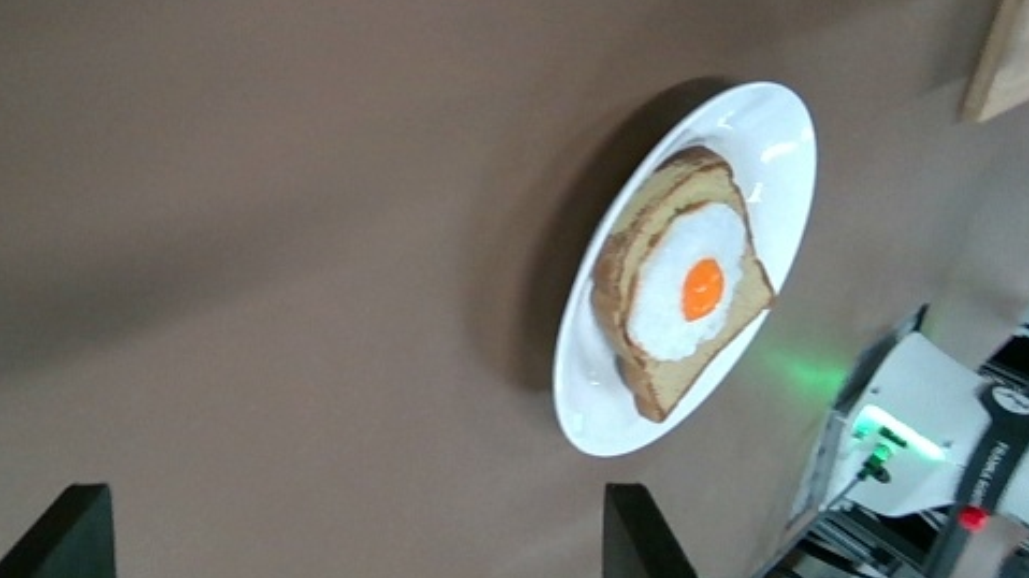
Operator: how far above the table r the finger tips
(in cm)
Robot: approx. 13.0 centimetres
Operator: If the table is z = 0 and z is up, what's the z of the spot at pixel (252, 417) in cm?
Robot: approx. 0.0 centimetres
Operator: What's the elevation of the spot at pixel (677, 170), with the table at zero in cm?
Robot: approx. 1.6 centimetres
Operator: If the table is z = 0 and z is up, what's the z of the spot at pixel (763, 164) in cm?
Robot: approx. 2.1 centimetres
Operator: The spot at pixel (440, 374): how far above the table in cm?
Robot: approx. 0.0 centimetres
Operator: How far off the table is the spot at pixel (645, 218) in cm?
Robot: approx. 2.0 centimetres
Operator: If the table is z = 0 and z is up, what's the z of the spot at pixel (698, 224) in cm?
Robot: approx. 2.8 centimetres
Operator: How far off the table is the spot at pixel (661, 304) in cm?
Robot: approx. 3.1 centimetres
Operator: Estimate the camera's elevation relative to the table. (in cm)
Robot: approx. 22.6 centimetres
